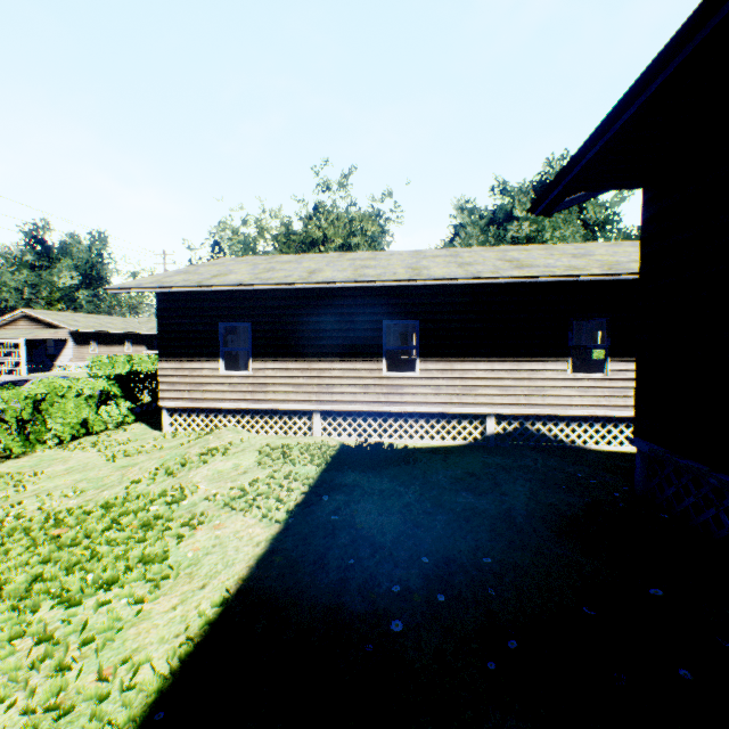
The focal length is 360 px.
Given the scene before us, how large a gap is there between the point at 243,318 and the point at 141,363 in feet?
103

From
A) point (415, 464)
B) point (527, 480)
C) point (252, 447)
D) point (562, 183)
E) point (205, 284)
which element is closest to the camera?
point (562, 183)

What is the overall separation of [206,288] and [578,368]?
18.2 metres

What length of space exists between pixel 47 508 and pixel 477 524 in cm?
657

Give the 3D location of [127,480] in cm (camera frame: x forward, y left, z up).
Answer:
(661, 431, -210)

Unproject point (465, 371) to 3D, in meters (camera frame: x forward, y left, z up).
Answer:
(10.21, -2.82, -0.21)

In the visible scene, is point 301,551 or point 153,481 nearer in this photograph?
point 301,551

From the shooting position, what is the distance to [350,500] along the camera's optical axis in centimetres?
490

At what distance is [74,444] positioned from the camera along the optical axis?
410 inches

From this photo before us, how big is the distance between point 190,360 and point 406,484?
8.63 m

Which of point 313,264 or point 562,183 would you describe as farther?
point 313,264

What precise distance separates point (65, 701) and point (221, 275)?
1067 centimetres

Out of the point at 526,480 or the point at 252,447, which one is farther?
the point at 252,447

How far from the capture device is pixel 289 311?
1080cm

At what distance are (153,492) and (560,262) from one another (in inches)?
430

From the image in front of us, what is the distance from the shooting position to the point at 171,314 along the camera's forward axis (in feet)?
37.2

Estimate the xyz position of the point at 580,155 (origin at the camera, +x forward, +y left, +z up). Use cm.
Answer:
(399, -236, 229)

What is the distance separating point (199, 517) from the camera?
4453 millimetres

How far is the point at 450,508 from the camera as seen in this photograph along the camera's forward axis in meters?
4.66

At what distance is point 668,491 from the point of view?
4574 mm

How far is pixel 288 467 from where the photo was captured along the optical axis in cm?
624

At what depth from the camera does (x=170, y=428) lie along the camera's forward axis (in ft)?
38.6

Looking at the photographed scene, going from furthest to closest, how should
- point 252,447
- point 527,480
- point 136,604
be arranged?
point 252,447, point 527,480, point 136,604
